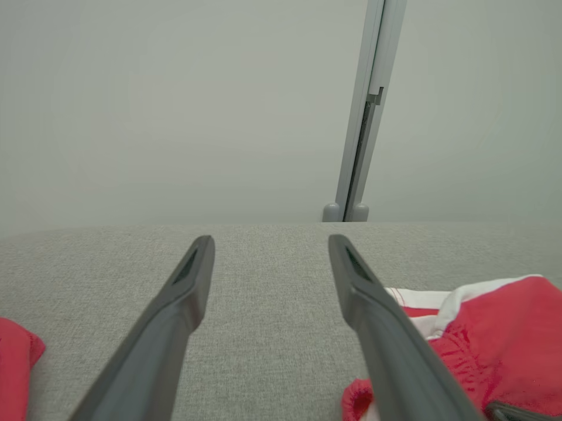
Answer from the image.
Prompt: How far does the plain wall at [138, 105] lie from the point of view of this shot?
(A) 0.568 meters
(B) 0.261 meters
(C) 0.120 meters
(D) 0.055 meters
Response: A

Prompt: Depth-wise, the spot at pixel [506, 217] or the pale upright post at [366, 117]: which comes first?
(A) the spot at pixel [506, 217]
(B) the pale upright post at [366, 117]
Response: B

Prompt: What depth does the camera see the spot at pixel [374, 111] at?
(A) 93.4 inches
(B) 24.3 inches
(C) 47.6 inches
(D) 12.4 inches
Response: B

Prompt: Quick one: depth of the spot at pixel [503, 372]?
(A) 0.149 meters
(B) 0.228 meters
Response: A

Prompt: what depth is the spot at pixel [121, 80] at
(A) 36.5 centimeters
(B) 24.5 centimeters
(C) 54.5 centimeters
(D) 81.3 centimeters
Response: C

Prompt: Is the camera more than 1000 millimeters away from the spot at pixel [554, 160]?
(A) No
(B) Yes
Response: A

